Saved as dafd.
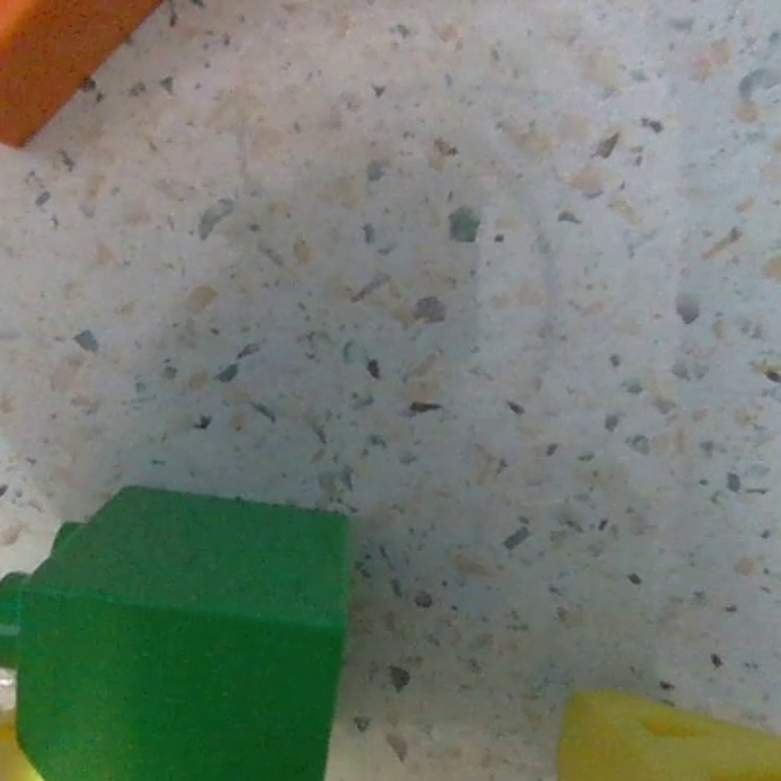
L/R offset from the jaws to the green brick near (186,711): left by 1.4 centimeters
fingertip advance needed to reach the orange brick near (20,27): 1.0 centimeters
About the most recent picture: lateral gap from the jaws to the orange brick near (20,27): left by 2.9 centimeters
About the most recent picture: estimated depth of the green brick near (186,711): 7.1 centimeters
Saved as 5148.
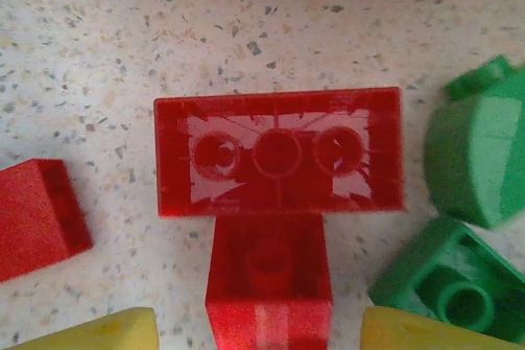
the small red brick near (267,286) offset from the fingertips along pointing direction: 1.4 centimeters
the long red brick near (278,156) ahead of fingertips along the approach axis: 2.9 centimeters
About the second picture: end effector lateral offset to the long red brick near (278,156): right by 0.5 centimeters
